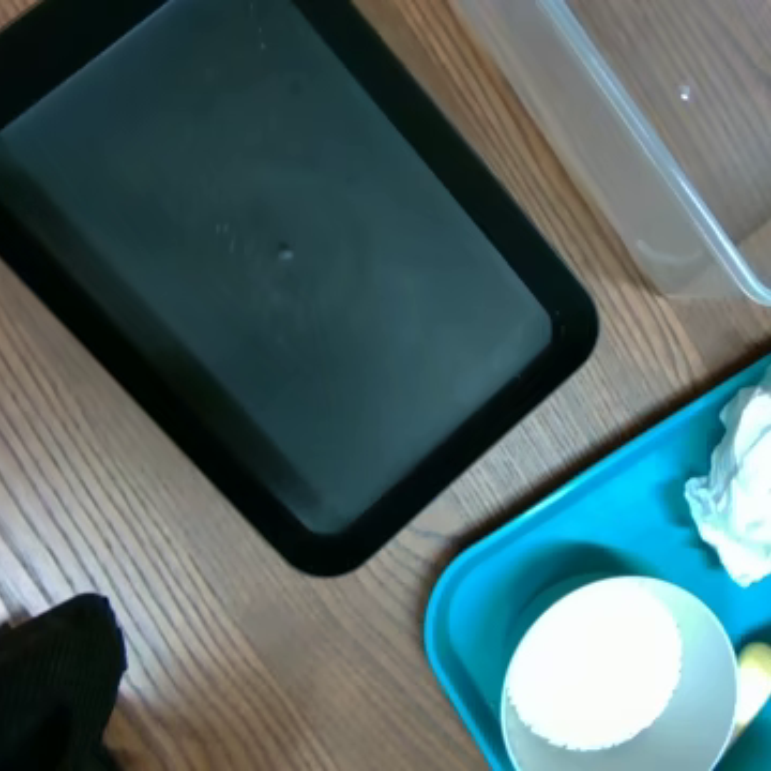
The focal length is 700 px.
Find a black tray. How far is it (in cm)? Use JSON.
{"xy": [195, 153], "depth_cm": 33.6}
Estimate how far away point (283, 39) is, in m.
0.341
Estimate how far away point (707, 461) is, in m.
0.383
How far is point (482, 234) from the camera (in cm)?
36.0
